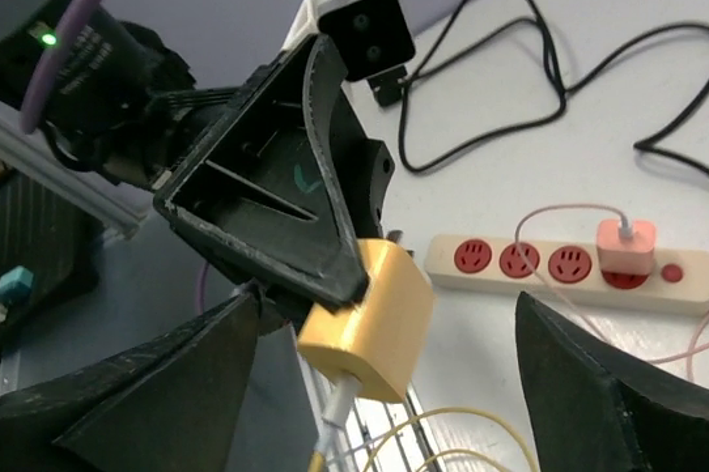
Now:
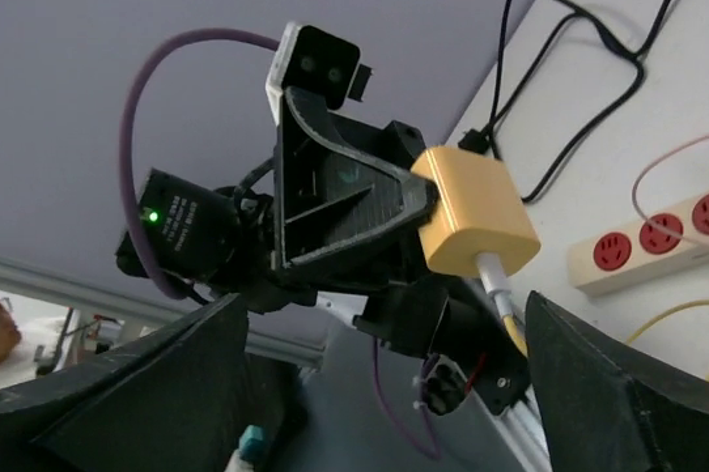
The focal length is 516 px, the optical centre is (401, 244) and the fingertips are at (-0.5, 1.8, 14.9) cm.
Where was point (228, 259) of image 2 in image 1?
[115, 126]
